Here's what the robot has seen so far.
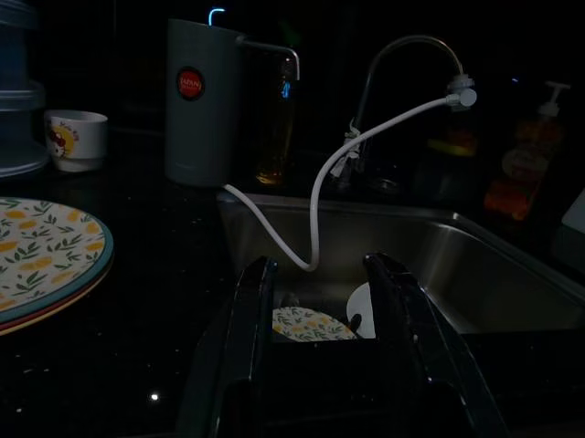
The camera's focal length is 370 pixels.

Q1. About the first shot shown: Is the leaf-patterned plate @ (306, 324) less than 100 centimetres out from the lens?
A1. yep

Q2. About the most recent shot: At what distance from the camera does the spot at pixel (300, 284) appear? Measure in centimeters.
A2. 73

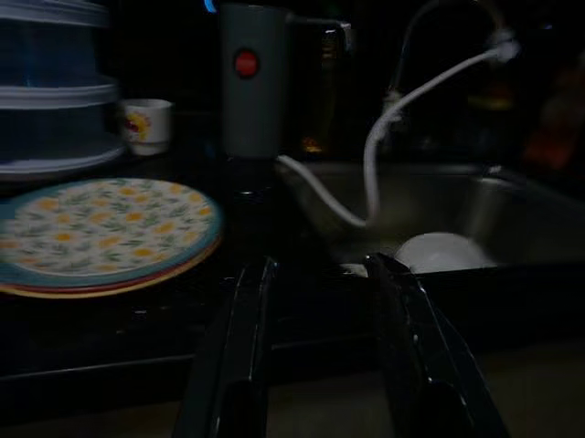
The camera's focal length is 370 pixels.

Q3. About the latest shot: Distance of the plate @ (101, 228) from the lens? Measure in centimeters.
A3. 35

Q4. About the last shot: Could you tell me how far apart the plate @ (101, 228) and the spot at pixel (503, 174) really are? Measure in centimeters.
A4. 79

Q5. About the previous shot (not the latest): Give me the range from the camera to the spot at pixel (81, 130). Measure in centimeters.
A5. 53

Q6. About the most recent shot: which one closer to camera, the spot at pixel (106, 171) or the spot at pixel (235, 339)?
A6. spot at pixel (235, 339)

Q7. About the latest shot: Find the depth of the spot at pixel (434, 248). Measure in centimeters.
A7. 74

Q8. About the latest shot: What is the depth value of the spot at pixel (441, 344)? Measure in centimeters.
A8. 7

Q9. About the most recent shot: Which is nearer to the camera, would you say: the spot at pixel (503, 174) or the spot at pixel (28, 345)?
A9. spot at pixel (28, 345)

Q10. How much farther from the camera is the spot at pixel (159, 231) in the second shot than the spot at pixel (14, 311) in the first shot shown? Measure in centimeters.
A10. 11

